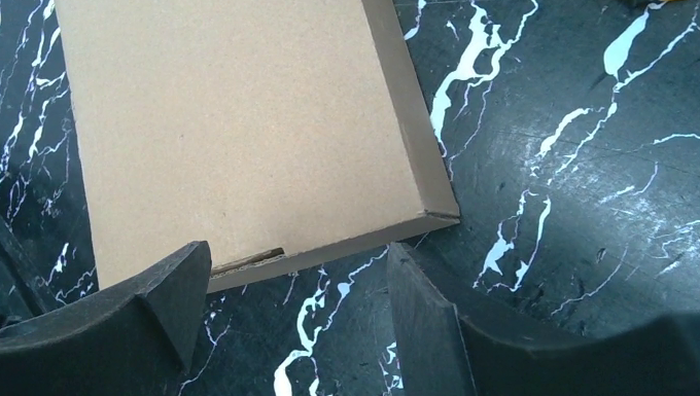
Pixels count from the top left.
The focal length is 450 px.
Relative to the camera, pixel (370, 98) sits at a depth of 174 mm.
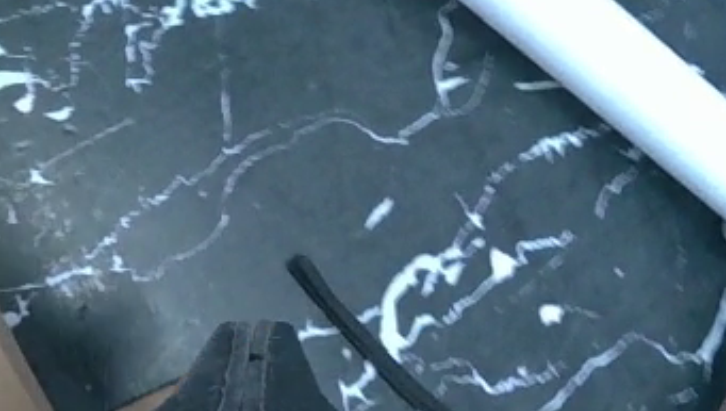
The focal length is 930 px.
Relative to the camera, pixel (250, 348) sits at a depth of 127 mm.
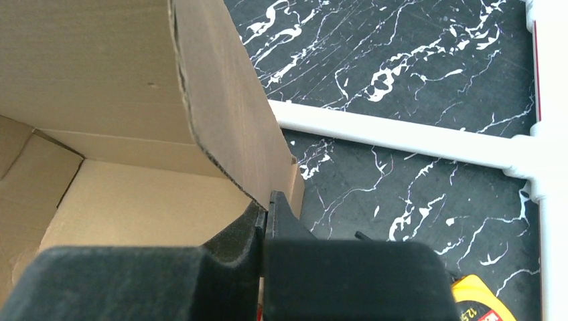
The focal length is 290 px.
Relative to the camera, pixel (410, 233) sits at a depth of 242 mm.
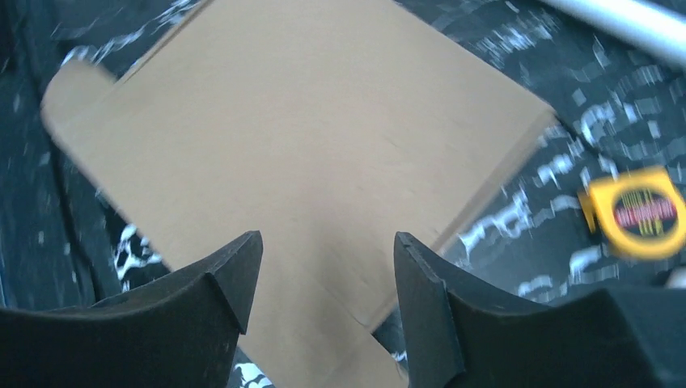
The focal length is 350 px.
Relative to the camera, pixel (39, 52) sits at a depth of 366 mm.
